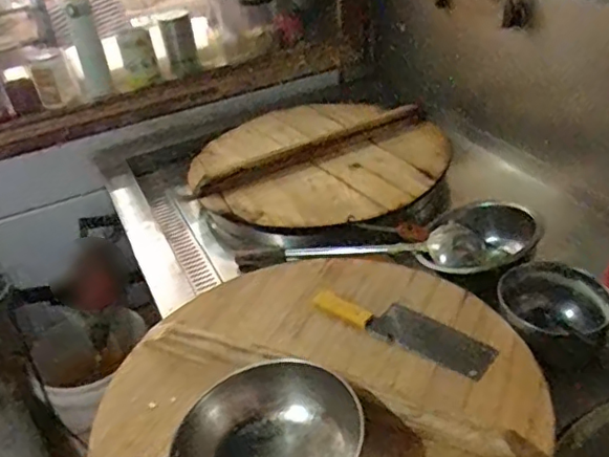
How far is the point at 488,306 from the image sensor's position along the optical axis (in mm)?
915

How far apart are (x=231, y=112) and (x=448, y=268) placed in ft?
3.139

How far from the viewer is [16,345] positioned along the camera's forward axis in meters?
1.586

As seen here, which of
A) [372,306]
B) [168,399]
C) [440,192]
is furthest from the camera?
[440,192]

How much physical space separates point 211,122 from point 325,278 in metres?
0.877

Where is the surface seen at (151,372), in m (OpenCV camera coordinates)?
(-0.213, 0.201, 0.869)

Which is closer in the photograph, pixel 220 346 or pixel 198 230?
pixel 220 346

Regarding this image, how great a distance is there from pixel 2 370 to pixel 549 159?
58.01 inches

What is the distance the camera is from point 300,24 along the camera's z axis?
70.21 inches

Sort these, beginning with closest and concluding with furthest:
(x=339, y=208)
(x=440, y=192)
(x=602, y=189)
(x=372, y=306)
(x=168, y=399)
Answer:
(x=168, y=399) → (x=372, y=306) → (x=339, y=208) → (x=440, y=192) → (x=602, y=189)

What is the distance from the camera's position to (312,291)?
97.6cm

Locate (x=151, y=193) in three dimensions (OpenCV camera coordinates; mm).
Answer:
(-422, -97, 1724)

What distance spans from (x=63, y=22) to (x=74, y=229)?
1.790 feet

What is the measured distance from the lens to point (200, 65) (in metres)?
1.745

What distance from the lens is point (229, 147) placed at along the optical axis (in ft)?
4.848

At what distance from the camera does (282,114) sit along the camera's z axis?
159.7 cm

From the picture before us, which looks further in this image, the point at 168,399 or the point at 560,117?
the point at 560,117

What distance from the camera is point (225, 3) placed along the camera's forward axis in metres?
1.702

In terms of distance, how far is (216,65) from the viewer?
1783 mm

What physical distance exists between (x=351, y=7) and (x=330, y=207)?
83.3 centimetres

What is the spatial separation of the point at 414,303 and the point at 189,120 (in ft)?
3.294

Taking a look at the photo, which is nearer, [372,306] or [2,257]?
[372,306]

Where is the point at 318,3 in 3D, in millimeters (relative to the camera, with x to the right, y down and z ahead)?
(39, -641, 1768)
